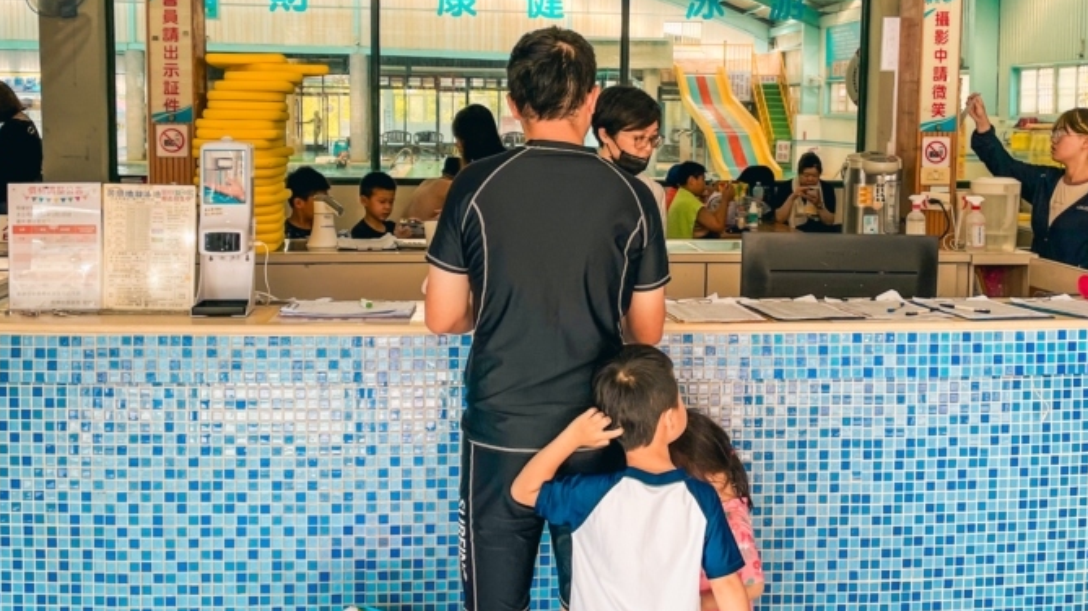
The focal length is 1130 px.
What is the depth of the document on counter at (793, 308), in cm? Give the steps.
Edges: (740, 298), (860, 316)
Real size ≈ 30.5 cm
Size in pixels = √((860 - 740)² + (316 - 298)²) = 121 px
Distance from the camera = focal length × real size / size in pixels = 1130 × 30.5 / 121 = 284.8 cm
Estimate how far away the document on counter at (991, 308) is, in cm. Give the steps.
Edges: (953, 315), (1050, 316)
Real size ≈ 24.6 cm
Size in pixels = √((1050 - 953)² + (316 - 315)²) = 97 px
Distance from the camera = focal length × real size / size in pixels = 1130 × 24.6 / 97 = 286.6 cm
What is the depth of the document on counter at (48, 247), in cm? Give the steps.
Edges: (54, 183), (54, 311)
Real size ≈ 30.1 cm
Size in pixels = 311 - 183 = 128 px
Distance from the camera = focal length × real size / size in pixels = 1130 × 30.1 / 128 = 265.7 cm
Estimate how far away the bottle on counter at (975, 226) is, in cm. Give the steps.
Edges: (974, 195), (973, 250)
Real size ≈ 24.4 cm
Size in pixels = √((974 - 973)² + (250 - 195)²) = 55 px
Distance from the camera = focal length × real size / size in pixels = 1130 × 24.4 / 55 = 501.3 cm
